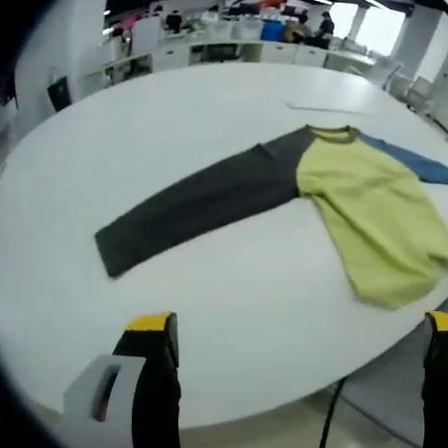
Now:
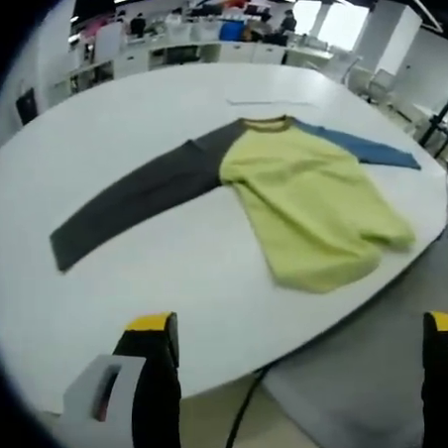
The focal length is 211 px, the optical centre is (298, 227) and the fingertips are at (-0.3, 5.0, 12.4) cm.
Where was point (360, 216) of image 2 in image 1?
[425, 236]
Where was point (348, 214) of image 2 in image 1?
[416, 234]
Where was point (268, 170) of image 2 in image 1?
[344, 185]
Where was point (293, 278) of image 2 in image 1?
[373, 295]
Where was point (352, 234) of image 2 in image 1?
[421, 254]
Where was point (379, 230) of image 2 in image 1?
[440, 251]
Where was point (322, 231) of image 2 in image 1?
[396, 250]
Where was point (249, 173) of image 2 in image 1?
[327, 187]
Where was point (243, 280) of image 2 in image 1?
[326, 295]
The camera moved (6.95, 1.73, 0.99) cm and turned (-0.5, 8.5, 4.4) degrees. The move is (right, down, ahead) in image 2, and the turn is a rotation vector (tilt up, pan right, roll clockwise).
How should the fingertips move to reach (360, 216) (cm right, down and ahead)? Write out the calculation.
Match in image 1: (425, 236)
Lens distortion: too large to triangulate
Estimated depth ≈ 34.6 cm
Right of the camera ≈ 10.4 cm
Down from the camera ≈ -1.8 cm
Offset = (right, down, depth) - fingertips = (10.4, -1.8, 34.6) - (-0.3, 5.0, 12.4) = (10.7, -6.8, 22.2) cm
Between the fingers? no
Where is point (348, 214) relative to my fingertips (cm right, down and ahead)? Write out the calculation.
Match in image 1: (416, 234)
Lens distortion: too large to triangulate
Estimated depth ≈ 34.4 cm
Right of the camera = (x - centre x) · depth / focal length = (348 - 298) · 34.4 / 211 = 8.2 cm
Down from the camera = (y - centre y) · depth / focal length = (214 - 227) · 34.4 / 211 = -2.1 cm
Offset = (right, down, depth) - fingertips = (8.2, -2.1, 34.4) - (-0.3, 5.0, 12.4) = (8.5, -7.1, 22.0) cm
Between the fingers? no
